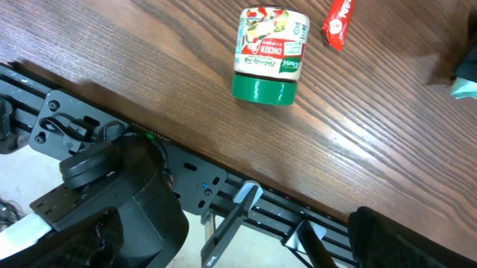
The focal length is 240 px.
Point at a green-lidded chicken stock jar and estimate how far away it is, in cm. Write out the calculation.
Pixel: (273, 26)
Edges: (236, 50), (302, 59)
Span in the image = √((302 - 236)² + (59 - 50)²) = 67 px
Real span ≈ 6.2 cm
Distance from the camera = focal length · real span / span in the image = 240 · 6.2 / 67 = 22.2 cm
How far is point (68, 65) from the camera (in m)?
0.25
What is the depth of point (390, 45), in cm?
29.5
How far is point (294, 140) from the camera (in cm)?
31.4
